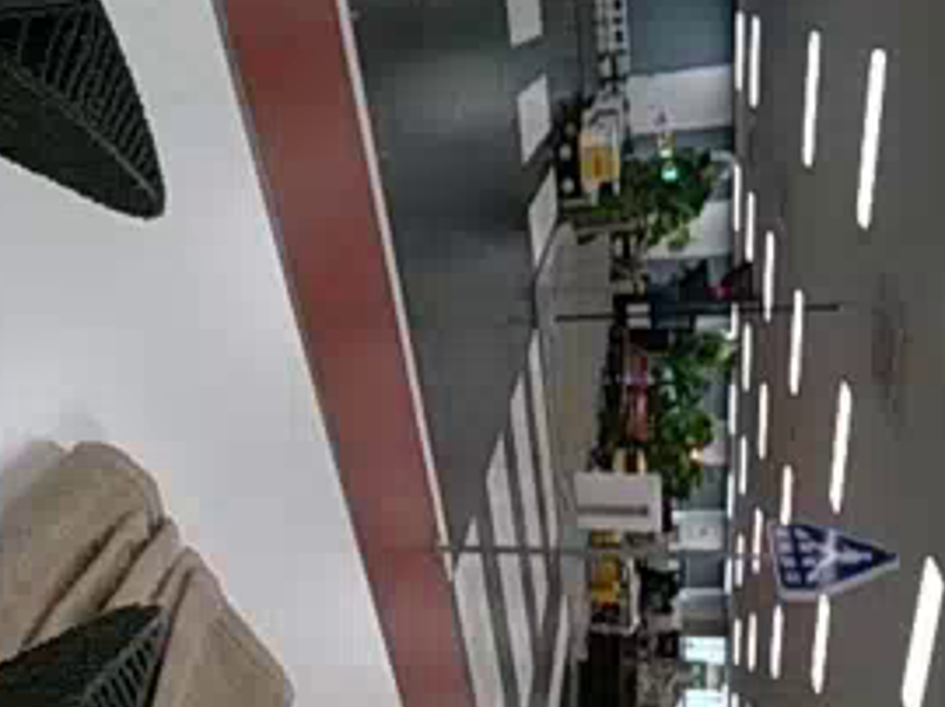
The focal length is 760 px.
Operator: Which vertical rule-of-thirds line is the blue pedestrian sign nearer to: right or left?
Robot: Right
Operator: Would the blue pedestrian sign survive a crop that discards the left half of the image?
Robot: Yes
